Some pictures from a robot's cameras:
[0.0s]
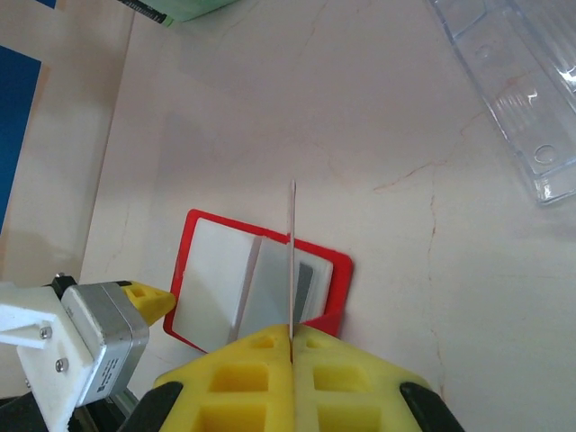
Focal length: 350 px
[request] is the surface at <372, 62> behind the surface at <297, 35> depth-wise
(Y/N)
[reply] N
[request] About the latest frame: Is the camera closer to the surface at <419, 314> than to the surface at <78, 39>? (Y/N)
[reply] Y
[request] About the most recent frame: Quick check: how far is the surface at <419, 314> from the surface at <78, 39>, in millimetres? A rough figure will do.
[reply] 820
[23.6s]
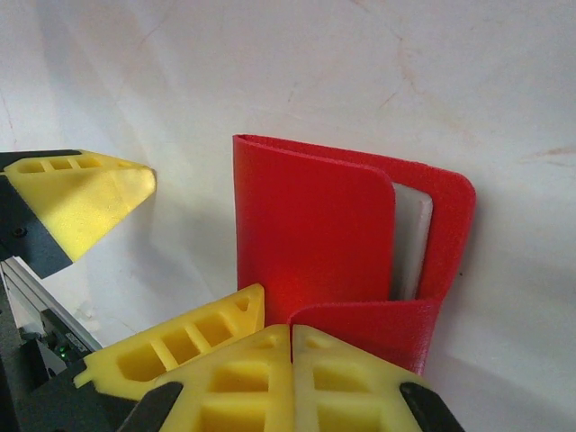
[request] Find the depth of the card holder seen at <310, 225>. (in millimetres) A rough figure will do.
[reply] 108
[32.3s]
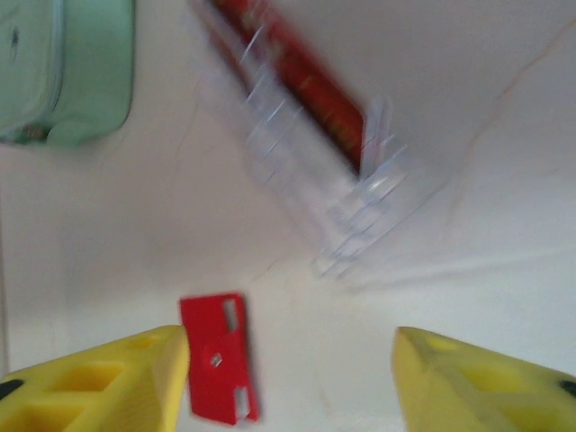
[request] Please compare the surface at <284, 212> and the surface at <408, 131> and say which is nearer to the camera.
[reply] surface at <408, 131>
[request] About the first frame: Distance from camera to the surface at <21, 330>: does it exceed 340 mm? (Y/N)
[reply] N
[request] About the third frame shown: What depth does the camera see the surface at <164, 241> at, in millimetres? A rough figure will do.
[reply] 375
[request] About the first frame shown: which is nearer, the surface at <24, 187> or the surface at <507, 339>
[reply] surface at <507, 339>
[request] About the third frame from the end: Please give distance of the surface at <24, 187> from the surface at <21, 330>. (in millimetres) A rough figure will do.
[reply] 609
